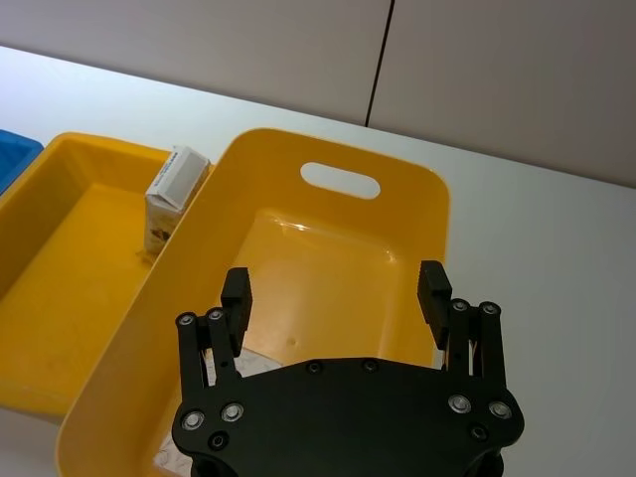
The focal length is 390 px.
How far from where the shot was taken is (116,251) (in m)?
0.403

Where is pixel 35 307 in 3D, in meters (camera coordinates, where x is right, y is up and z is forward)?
(-0.269, -0.067, 0.366)

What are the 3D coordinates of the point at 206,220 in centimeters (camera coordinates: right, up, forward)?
(-9.7, 1.5, 33.3)

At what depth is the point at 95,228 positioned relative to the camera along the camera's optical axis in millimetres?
415

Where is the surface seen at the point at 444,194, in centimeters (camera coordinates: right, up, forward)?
(10.3, 3.6, 32.2)

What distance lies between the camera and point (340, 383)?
0.115 metres

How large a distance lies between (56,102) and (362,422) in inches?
23.40

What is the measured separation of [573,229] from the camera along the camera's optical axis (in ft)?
1.534

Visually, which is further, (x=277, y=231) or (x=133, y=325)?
(x=277, y=231)

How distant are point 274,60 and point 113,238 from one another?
289 millimetres

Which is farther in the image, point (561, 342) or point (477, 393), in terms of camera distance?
point (561, 342)

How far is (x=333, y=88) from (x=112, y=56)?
32.6 centimetres

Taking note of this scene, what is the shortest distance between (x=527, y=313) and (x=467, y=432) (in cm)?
35.5

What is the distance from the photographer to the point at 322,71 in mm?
487

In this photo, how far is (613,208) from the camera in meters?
0.488

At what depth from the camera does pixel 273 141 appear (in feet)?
1.164

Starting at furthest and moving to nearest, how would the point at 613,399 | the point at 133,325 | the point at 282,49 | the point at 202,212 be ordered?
the point at 282,49, the point at 613,399, the point at 202,212, the point at 133,325

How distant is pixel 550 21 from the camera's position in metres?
0.369

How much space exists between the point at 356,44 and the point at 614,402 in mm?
452

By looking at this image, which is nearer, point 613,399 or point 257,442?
point 257,442

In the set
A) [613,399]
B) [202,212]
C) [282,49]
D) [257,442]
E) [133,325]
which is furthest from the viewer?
[282,49]

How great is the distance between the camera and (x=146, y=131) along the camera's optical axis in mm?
499

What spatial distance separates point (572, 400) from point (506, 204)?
227 mm
